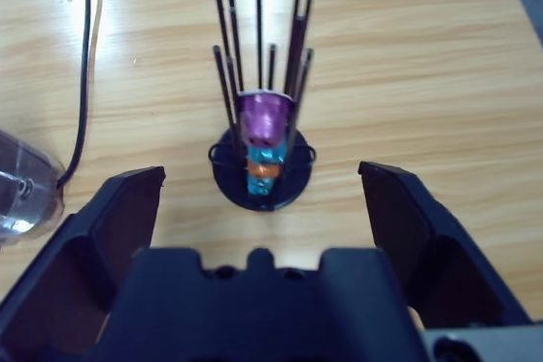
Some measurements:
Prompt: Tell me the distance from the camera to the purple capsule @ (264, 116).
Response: approx. 0.180 metres

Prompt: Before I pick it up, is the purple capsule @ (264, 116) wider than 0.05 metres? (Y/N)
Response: N

